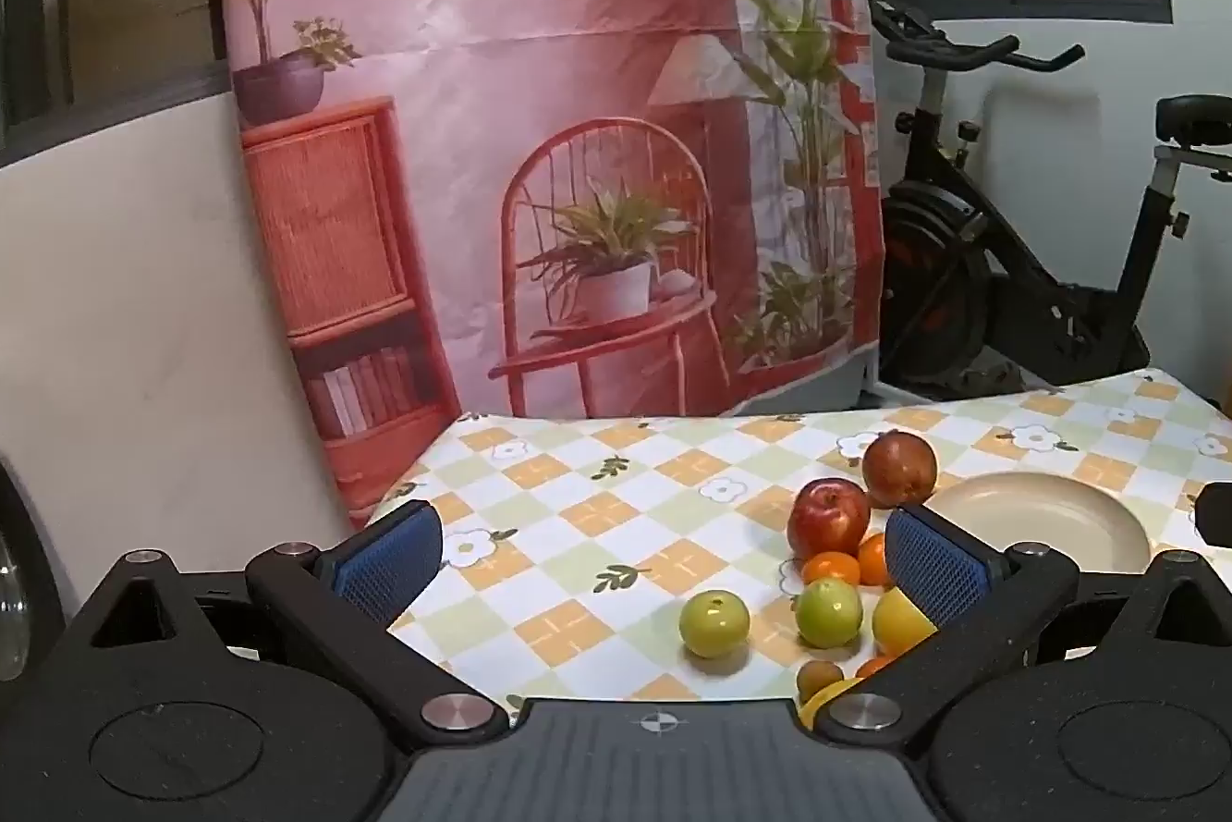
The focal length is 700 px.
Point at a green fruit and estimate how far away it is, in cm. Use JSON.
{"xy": [713, 619], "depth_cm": 41.8}
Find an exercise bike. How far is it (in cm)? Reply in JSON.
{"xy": [964, 285], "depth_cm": 147.8}
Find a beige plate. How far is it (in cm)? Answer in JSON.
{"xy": [1006, 506], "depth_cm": 51.9}
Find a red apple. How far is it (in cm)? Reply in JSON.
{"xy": [831, 510], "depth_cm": 48.5}
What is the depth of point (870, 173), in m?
1.455
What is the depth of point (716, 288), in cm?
127.9
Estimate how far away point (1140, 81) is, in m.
1.203
